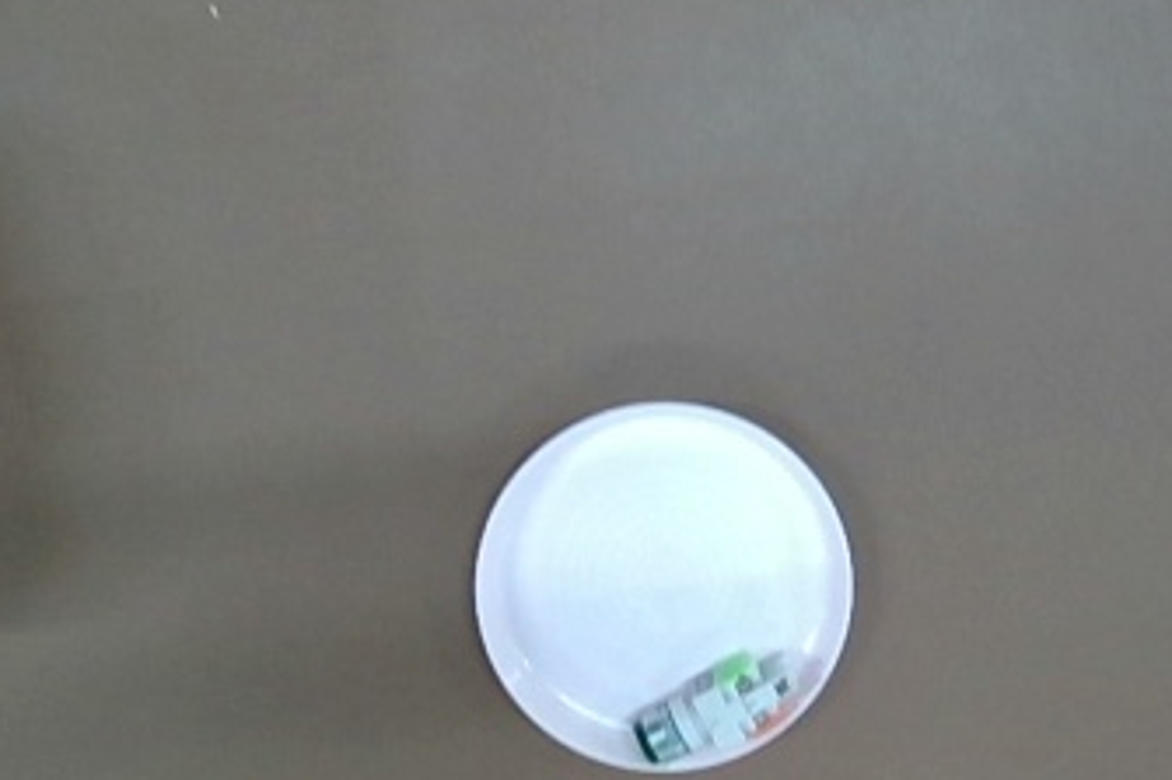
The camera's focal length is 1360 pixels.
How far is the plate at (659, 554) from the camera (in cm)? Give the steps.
Physical size ≈ 18.4 cm
Edges: (477, 587), (851, 587)
Apparent size = 851 - 477 = 374 px
Distance from the camera = focal length * physical size / apparent size = 1360 * 18.4 / 374 = 66.9 cm
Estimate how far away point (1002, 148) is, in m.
0.66
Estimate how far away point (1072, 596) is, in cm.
68.6
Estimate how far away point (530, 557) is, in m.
0.67
